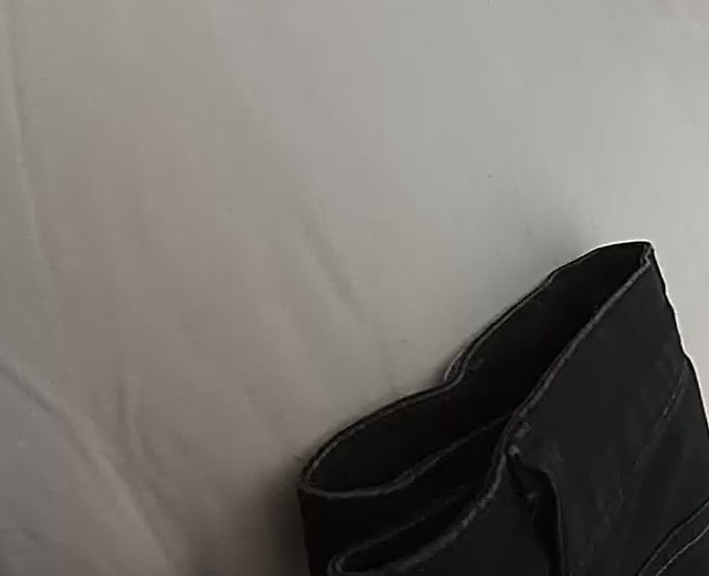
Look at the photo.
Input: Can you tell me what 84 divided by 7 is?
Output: 84 divided by 7 is 12.
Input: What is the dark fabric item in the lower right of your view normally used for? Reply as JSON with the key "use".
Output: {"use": "being worn as clothing"}
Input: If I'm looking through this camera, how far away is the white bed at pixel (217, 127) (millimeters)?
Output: Approximately 158 millimetres
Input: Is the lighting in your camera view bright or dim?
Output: Fairly dim.
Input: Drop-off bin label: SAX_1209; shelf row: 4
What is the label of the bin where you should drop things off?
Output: SAX_1209
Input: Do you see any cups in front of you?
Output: No, none.
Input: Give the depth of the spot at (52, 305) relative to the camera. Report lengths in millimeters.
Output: Approximately 120 millimetres
